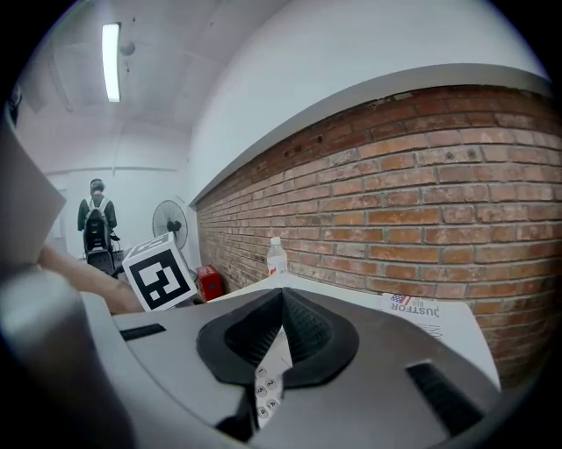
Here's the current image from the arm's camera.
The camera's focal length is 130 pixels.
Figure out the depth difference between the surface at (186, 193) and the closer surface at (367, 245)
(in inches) 71.2 in.
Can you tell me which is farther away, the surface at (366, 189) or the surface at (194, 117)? The surface at (194, 117).
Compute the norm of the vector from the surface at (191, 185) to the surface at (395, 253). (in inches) 95.2 in.
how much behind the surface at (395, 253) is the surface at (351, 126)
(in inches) 2.4 in.
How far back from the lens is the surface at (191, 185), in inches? 71.5 in.
